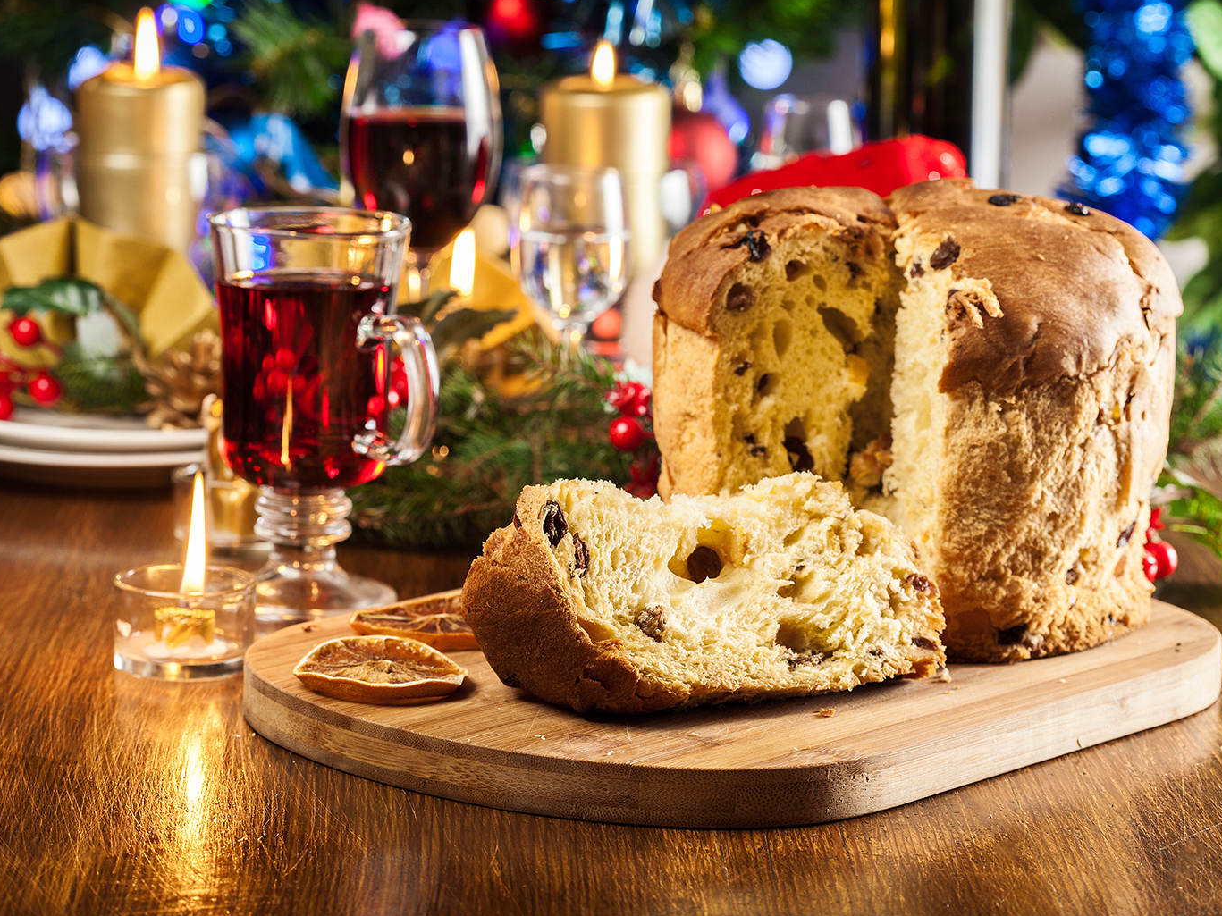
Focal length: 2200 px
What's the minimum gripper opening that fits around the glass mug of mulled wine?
Roughly 7.5 centimeters.
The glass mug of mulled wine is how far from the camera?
Maybe 76.3 centimeters.
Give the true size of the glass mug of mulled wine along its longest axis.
close to 14.2 centimeters
